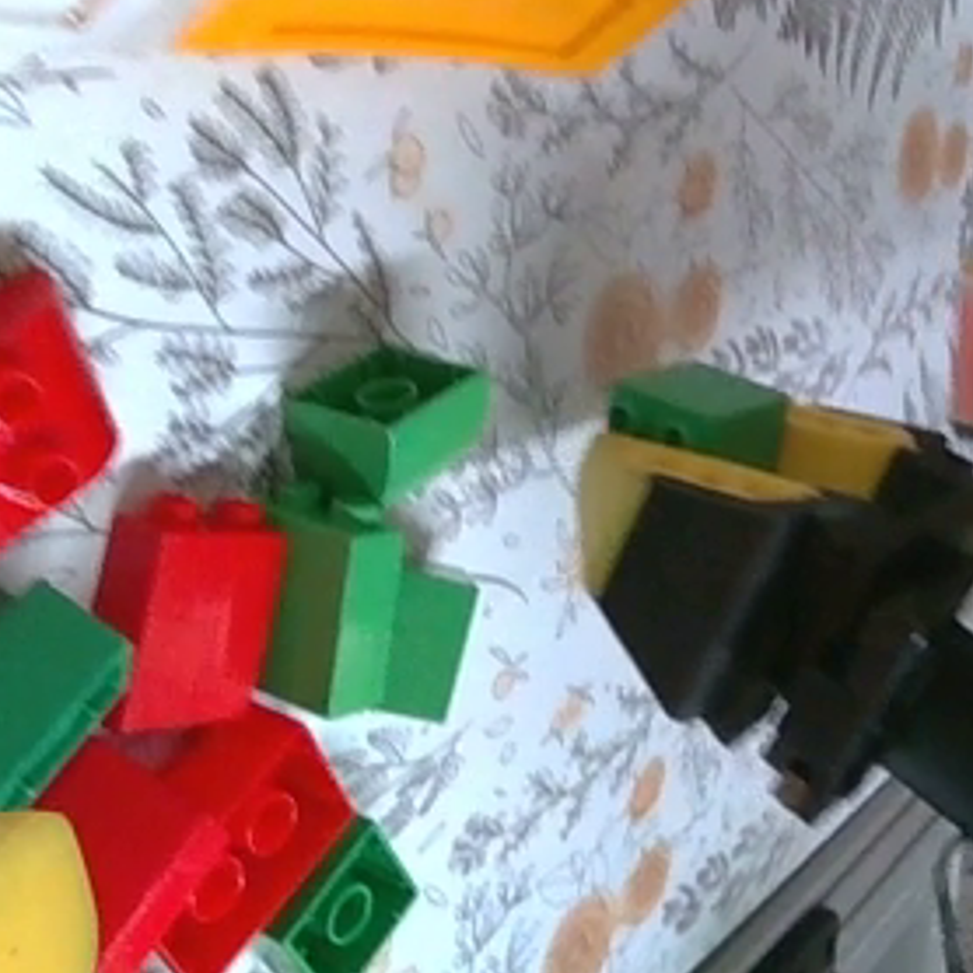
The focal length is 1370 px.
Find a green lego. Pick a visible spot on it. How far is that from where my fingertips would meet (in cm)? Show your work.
Where the fingertips would meet: pixel (703, 865), depth ≈ 9.4 cm
Green lego: pixel (701, 407), depth ≈ 34.4 cm
Ahead = object depth − fingertip depth = 34.4 − 9.4 = 25.0 cm
Right of the fingertips ≈ 0.4 cm
Down from the fingertips ≈ -2.4 cm
Distance = √(ahead² + right² + down²) = √(25.0² + 0.4² + (-2.4)²) = 25.1 cm
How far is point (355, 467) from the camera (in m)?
0.28
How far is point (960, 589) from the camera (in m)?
0.29
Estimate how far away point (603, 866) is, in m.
0.44
